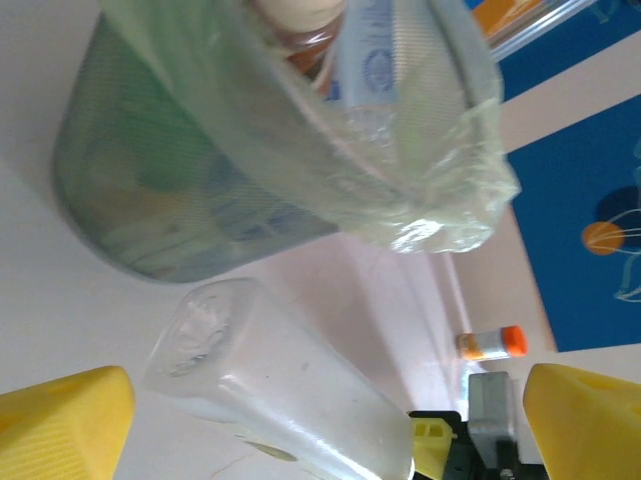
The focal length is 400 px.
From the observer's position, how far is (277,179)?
18.8cm

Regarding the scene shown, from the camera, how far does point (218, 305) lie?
177mm

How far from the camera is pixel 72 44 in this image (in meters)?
0.389

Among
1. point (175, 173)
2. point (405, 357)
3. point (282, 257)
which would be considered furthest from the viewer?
point (405, 357)

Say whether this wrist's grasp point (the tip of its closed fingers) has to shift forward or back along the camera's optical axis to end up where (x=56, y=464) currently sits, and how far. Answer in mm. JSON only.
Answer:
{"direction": "back", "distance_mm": 24}

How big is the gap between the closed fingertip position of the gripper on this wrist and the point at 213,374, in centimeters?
8.1

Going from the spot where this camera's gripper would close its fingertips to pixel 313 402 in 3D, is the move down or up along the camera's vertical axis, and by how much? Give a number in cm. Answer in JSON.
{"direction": "down", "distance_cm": 4.5}

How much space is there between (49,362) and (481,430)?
1.004ft

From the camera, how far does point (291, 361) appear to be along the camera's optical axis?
18.4 centimetres

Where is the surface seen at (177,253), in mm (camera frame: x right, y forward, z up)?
(-111, 305, -11)

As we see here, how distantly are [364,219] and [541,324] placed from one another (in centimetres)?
72.3

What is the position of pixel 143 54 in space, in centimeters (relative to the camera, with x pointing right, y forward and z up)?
(-7.6, 16.8, 8.0)

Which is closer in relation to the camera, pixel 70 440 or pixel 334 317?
pixel 70 440

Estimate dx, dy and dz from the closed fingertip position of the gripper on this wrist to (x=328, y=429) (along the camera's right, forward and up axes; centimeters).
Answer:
(0.2, 10.3, -6.1)

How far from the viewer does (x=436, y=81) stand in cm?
33.6

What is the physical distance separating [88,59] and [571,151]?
814 mm

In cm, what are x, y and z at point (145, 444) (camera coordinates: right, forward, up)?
(-14.6, 32.5, -17.1)

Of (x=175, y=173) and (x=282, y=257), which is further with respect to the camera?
(x=282, y=257)

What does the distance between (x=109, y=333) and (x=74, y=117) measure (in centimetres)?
17.6

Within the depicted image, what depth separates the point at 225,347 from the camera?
0.533 ft

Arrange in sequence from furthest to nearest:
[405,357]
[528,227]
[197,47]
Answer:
[528,227]
[405,357]
[197,47]

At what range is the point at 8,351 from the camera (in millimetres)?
282

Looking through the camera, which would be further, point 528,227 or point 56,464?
point 528,227

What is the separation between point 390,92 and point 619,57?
27.80 inches

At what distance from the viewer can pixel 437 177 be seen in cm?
27.3

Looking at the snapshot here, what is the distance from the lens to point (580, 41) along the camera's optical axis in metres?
0.759

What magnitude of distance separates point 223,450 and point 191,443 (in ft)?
0.113
